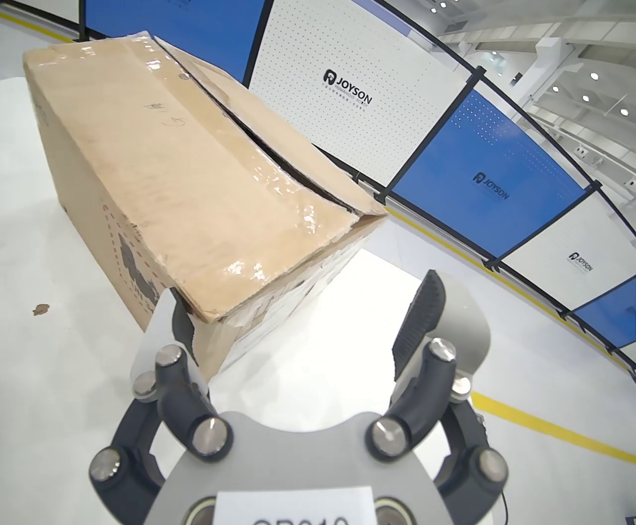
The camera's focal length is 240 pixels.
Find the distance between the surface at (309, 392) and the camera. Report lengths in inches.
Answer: 11.1in.
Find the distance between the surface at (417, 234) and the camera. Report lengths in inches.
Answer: 81.8in.
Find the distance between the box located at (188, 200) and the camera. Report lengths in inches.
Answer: 6.1in.
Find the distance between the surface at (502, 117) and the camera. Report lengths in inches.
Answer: 65.6in.
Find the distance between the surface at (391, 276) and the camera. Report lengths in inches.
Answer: 18.9in.
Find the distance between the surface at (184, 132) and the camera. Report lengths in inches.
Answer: 7.3in.
